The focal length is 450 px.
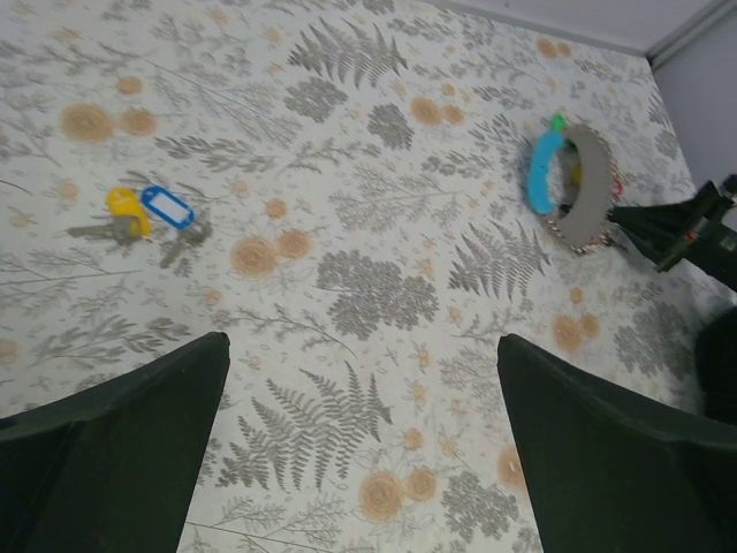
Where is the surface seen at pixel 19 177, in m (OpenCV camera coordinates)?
(-0.278, -0.082, 0.349)

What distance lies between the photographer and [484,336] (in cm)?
47.6

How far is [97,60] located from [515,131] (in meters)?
0.482

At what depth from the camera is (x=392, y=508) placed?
385mm

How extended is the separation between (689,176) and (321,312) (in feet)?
2.244

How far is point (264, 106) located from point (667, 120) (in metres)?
0.694

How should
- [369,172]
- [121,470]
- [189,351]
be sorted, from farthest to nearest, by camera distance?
[369,172], [189,351], [121,470]

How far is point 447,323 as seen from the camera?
463 mm

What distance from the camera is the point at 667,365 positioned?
575 mm

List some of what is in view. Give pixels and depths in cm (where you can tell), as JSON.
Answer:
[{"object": "loose keys", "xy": [133, 219], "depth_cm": 37.0}, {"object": "keyring", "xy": [570, 190]}]

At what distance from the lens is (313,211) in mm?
441

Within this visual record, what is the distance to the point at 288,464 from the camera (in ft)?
1.192

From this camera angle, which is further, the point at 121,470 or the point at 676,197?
the point at 676,197

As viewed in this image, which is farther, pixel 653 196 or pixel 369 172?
pixel 653 196

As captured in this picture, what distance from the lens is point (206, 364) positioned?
0.426ft

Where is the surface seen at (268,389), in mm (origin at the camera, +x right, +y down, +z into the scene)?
(-86, 90, 375)

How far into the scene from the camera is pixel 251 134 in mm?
440

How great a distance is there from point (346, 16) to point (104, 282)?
41.5cm
